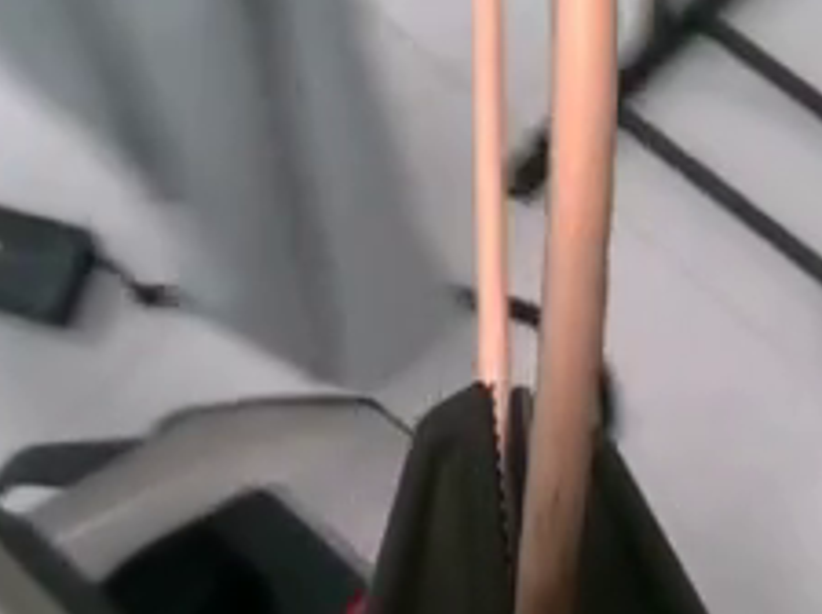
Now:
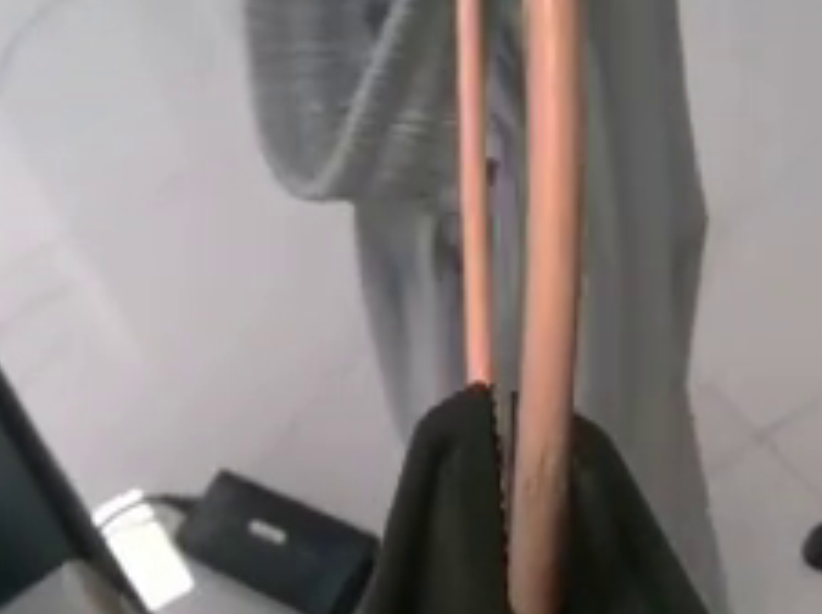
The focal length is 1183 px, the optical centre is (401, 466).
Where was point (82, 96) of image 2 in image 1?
out of view
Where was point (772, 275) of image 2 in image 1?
out of view
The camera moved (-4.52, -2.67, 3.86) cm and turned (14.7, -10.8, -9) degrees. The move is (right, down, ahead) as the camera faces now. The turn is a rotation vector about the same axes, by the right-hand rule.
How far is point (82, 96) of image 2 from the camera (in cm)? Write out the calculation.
In image 1: out of view, so can't triangulate
Estimated depth ≈ 169.9 cm
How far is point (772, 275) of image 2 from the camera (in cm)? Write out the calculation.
In image 1: out of view, so can't triangulate
Estimated depth ≈ 133.7 cm
